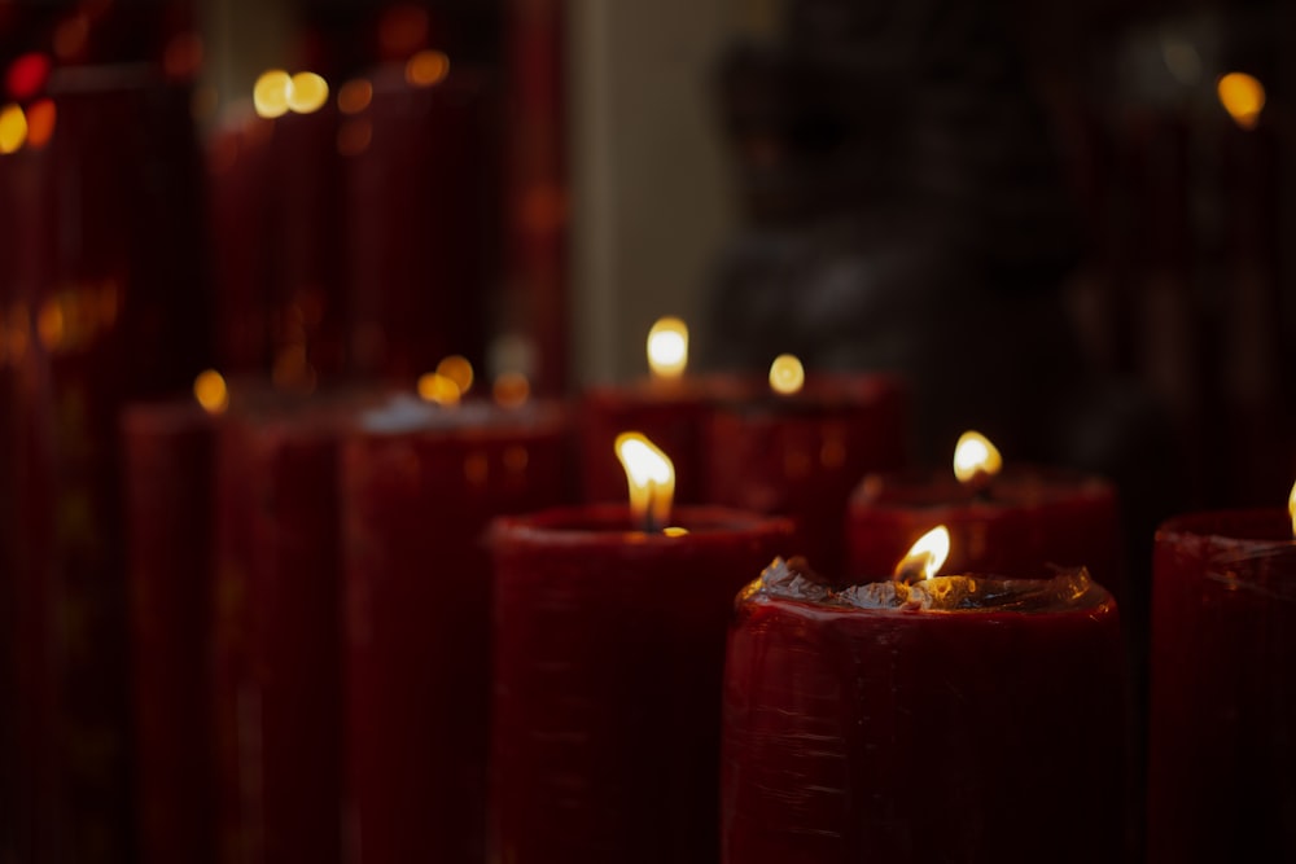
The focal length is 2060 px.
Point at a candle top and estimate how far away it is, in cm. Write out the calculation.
Position in the image: (935, 592)
Opposite edges: (748, 587), (1111, 600)
Size in the image = √((1111 - 748)² + (600 - 587)²) = 363 px
Physical size ≈ 7.7 cm
Distance from the camera = focal length × physical size / size in the image = 2060 × 7.7 / 363 = 43.7 cm
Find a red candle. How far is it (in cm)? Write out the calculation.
Position in the image: (990, 521)
Opposite edges: (848, 516), (1117, 526)
Size in the image = √((1117 - 848)² + (526 - 516)²) = 269 px
Physical size ≈ 6.9 cm
Distance from the camera = focal length × physical size / size in the image = 2060 × 6.9 / 269 = 52.8 cm
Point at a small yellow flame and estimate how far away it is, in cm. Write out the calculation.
Position in the image: (647, 479)
Opposite edges: (631, 432), (661, 526)
Size in the image = √((661 - 631)² + (526 - 432)²) = 99 px
Physical size ≈ 2.4 cm
Distance from the camera = focal length × physical size / size in the image = 2060 × 2.4 / 99 = 49.9 cm
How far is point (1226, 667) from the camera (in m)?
0.44
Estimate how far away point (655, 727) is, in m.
0.48
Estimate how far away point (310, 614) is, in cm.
66.9
